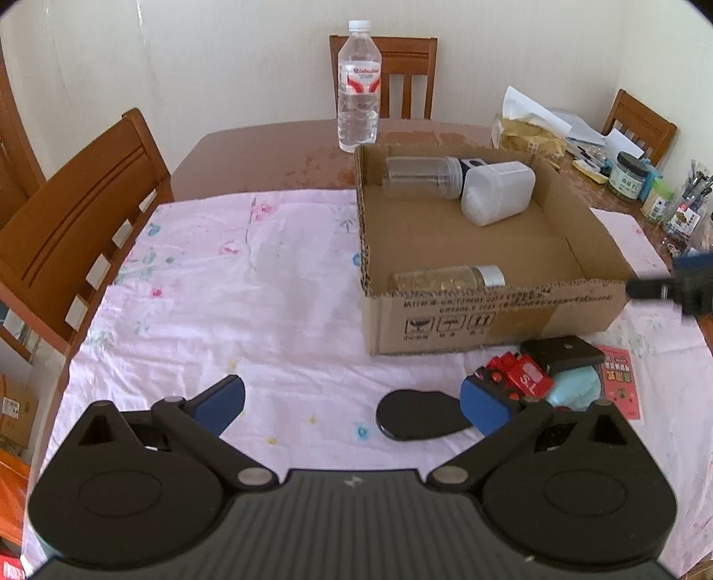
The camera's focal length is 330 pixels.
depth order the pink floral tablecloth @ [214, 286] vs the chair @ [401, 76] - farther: the chair
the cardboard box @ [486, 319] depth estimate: 234 millimeters
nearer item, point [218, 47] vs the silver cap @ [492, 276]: the silver cap @ [492, 276]
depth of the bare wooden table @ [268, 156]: 506 millimeters
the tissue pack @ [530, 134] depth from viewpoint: 473 millimeters
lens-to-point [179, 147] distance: 1198 millimeters
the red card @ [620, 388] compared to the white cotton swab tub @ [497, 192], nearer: the red card
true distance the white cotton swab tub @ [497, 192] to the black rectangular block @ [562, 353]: 181 millimeters
